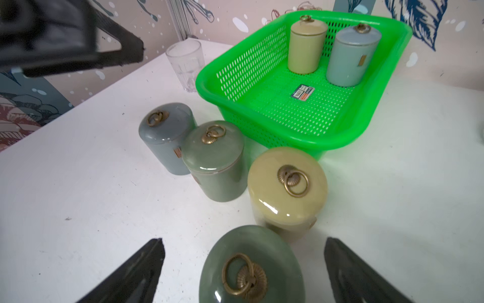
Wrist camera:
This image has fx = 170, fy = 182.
Input: Identify which of the green basket at (247, 82) and the blue canister at (167, 125) is closer to the gripper's fingertips.
Output: The blue canister
Input: The tea canister at (357, 40): which way does the blue canister at (167, 125) have to move to get there, right or left?
Output: Right
Input: The tea canister at (357, 40) is the goal: which vertical direction on screen gets the blue canister at (167, 125) there?
Output: Up
